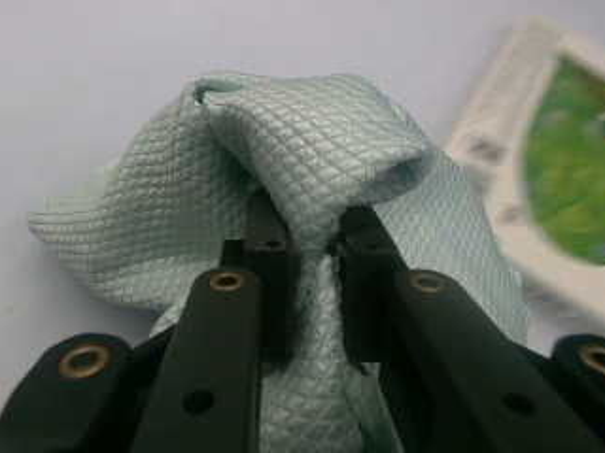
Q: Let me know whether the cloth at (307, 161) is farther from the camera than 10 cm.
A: nope
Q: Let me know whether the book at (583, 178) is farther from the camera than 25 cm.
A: nope
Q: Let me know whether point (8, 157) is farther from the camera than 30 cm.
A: nope
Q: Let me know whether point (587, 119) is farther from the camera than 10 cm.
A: yep
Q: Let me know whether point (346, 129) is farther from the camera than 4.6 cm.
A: yep
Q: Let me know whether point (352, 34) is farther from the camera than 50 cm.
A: nope
